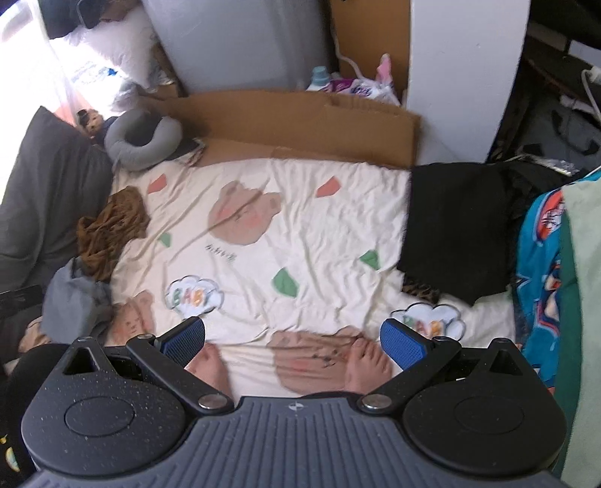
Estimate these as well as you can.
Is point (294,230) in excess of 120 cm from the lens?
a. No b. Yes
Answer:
a. No
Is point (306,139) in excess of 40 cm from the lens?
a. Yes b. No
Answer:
a. Yes
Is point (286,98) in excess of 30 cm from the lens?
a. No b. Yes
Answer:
b. Yes
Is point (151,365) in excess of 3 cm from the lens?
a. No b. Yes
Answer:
b. Yes
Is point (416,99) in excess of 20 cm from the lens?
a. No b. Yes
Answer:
b. Yes
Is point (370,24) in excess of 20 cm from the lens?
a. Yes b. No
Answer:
a. Yes
